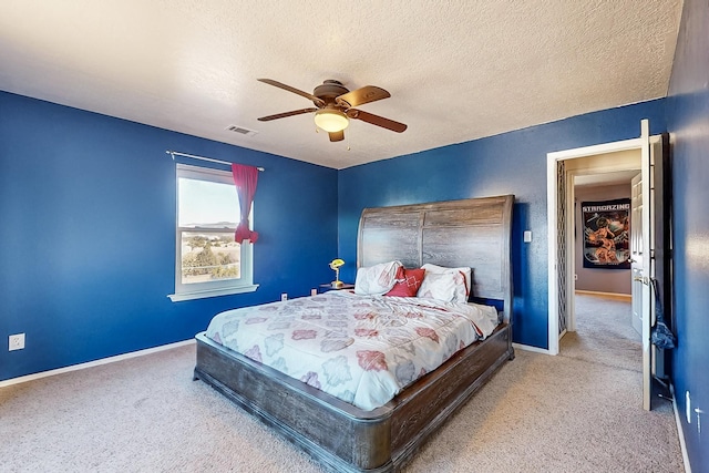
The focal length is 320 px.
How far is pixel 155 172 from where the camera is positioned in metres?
3.64

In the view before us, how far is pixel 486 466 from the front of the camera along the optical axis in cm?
178

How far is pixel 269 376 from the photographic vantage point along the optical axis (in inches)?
82.9

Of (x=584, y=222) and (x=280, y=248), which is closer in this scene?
(x=280, y=248)

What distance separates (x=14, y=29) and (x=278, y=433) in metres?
2.99

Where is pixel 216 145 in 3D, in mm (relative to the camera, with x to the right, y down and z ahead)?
(-1787, -1177, 4172)

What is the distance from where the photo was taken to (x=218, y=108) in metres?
3.12

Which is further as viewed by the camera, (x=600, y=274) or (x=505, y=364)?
(x=600, y=274)

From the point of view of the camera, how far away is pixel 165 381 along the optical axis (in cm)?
284

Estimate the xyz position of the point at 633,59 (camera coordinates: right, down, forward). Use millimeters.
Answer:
(1968, -1252, 2273)

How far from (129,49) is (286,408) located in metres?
2.58

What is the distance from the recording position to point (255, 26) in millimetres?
1938

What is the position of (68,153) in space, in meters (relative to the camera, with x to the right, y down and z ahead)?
(-2.75, -0.80, 3.09)

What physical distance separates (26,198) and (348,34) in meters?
3.17

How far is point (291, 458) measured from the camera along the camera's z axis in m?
1.86

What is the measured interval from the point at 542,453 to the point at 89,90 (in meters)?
4.31

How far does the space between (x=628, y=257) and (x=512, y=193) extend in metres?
5.06

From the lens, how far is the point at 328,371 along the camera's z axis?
188 cm

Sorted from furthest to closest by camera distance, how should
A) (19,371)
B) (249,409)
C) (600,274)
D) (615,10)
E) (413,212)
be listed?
1. (600,274)
2. (413,212)
3. (19,371)
4. (249,409)
5. (615,10)

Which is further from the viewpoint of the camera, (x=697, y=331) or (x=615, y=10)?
(x=615, y=10)

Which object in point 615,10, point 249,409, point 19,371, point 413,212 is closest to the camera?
point 615,10

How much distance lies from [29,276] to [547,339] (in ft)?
16.8

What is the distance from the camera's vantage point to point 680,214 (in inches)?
76.7
